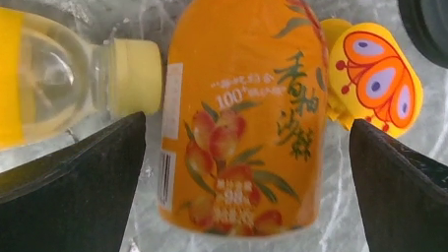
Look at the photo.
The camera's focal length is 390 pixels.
From this photo, how wide is the pale cap @ (137, 77)? Measure in meters.
About 0.019 metres.
Measure the pale cap @ (137, 77) for me, longest side. Measure in meters.
About 0.027 metres.
Is it the pale cap @ (137, 77) or the yellow butterfly toy @ (372, 77) that's closer to the camera?
The pale cap.
